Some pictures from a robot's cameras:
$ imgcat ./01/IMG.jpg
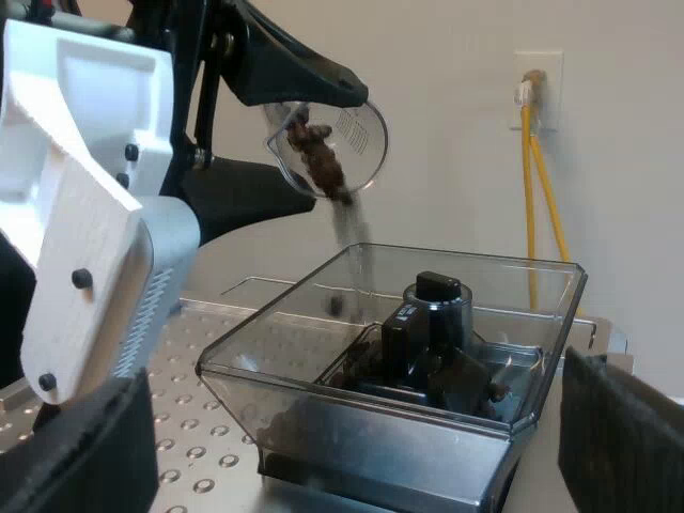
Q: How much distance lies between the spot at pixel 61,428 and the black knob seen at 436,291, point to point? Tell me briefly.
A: Straight line: 26cm.
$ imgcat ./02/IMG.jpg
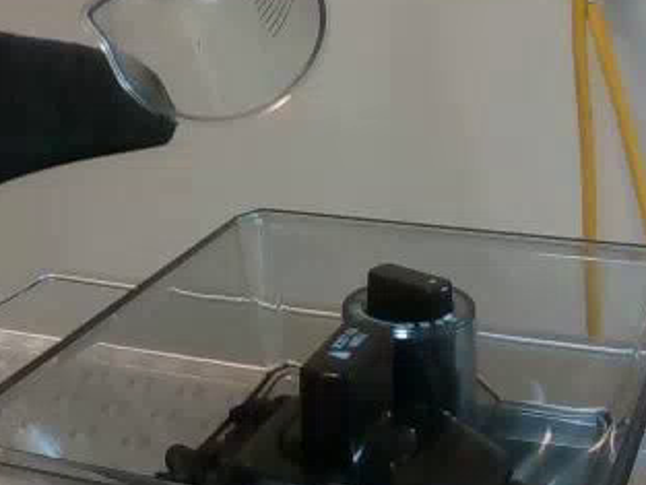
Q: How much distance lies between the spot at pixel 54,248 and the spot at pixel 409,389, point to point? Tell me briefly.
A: Approximately 108cm.
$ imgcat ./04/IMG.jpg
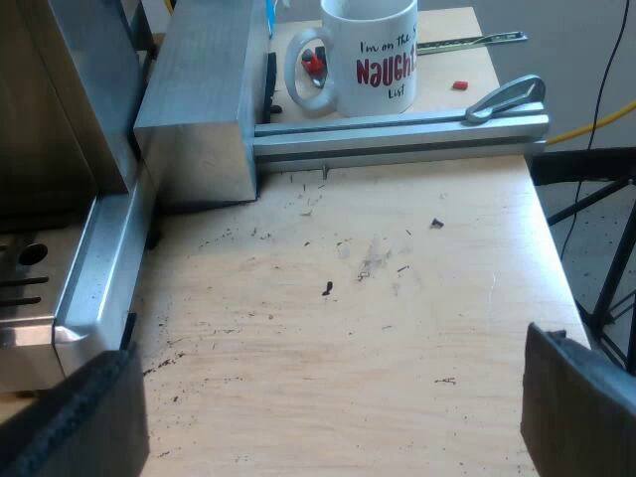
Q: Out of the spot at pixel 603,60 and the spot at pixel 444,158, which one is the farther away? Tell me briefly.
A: My answer is the spot at pixel 603,60.
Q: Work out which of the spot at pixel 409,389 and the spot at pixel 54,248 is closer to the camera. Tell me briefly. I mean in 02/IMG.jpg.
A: It's the spot at pixel 409,389.
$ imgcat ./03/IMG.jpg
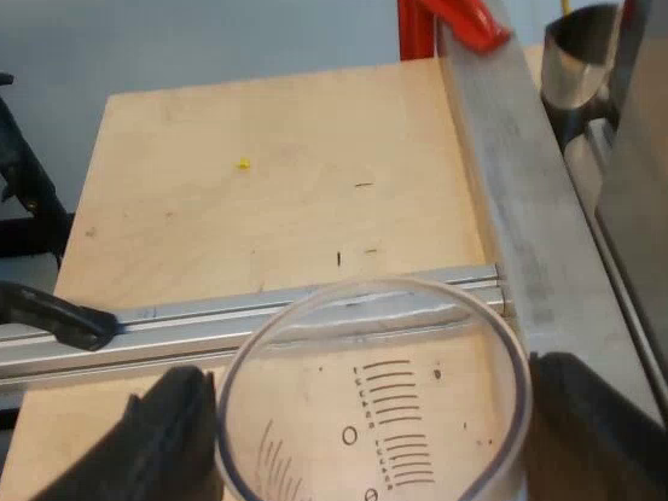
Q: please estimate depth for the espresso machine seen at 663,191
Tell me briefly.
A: Somewhere near 32cm.
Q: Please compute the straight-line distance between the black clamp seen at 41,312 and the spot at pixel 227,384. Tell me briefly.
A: roughly 32cm
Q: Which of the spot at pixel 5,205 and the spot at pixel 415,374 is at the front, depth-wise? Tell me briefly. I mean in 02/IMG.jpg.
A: Pretty sure it's the spot at pixel 415,374.
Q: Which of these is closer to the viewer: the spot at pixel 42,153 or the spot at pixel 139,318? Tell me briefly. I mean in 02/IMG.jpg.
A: Looks like the spot at pixel 42,153.
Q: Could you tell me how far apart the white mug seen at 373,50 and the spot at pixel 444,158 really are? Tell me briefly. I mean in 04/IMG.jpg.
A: Best guess: 11cm.
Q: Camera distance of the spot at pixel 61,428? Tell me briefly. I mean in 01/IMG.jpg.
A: Close to 8cm.
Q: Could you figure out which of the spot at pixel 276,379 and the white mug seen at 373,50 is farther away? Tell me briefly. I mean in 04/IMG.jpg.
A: The white mug seen at 373,50 is the more distant one.
